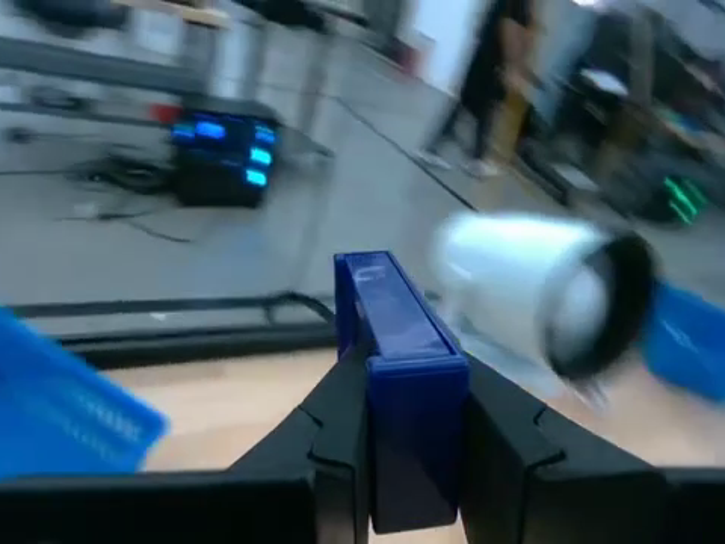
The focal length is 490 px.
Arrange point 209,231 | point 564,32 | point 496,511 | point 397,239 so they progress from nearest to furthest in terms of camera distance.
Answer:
point 496,511
point 209,231
point 397,239
point 564,32

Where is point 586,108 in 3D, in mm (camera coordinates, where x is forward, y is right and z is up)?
(3784, 1726, 1261)

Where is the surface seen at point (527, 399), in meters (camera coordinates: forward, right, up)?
(0.077, 0.026, -0.020)

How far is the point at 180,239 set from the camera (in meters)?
2.077

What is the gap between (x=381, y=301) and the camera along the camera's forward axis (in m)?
0.102

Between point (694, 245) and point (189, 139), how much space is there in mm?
3658

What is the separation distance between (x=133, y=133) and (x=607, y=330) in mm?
2918

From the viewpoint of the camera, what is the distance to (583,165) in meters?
3.979

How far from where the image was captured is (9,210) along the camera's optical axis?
1886 mm

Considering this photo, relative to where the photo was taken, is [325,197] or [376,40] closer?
[325,197]

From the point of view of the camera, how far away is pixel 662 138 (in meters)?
3.781

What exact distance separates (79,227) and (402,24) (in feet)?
13.635

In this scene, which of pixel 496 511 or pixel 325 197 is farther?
pixel 325 197

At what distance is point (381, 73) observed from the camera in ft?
17.387

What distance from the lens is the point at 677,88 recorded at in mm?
3671

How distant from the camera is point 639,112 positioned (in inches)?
145.87

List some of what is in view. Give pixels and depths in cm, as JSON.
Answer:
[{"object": "blue block", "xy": [396, 363], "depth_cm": 7.9}]
